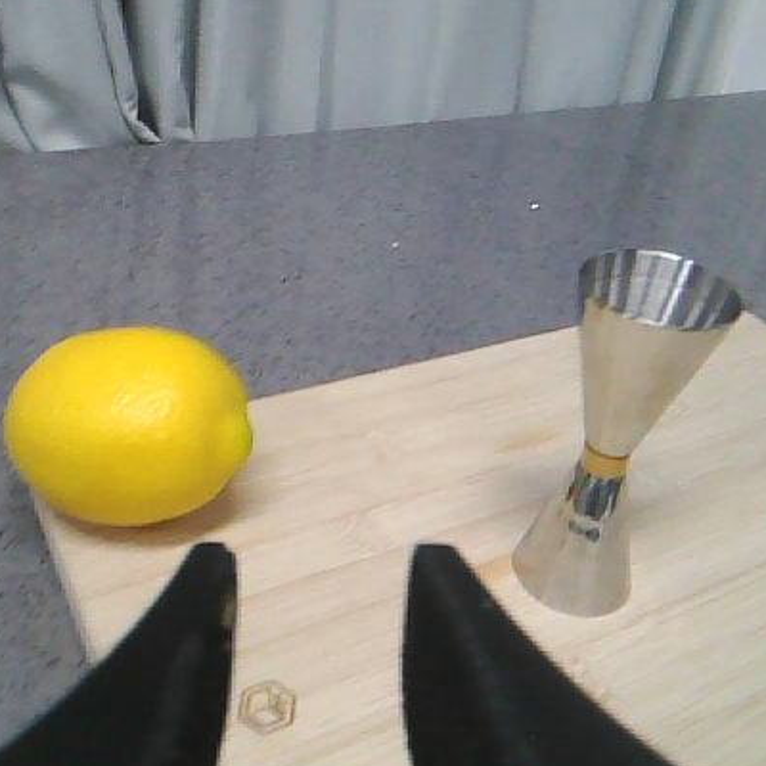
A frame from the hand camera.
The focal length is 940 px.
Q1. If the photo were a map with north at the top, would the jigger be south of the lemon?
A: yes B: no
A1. B

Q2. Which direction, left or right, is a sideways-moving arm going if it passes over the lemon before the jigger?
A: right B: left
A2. A

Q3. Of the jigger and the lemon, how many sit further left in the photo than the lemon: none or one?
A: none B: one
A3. A

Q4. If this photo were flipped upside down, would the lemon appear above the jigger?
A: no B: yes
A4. B

